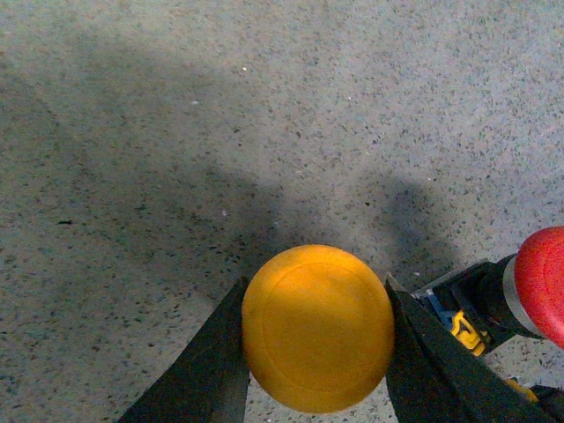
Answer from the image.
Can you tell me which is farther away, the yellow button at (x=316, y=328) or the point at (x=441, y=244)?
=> It would be the point at (x=441, y=244).
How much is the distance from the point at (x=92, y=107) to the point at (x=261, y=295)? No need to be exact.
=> Close to 17 centimeters.
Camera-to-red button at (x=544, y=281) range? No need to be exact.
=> 10 centimeters, roughly.
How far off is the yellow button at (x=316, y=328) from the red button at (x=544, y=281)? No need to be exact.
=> roughly 7 centimeters
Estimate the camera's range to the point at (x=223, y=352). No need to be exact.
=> It's about 7 centimeters away.
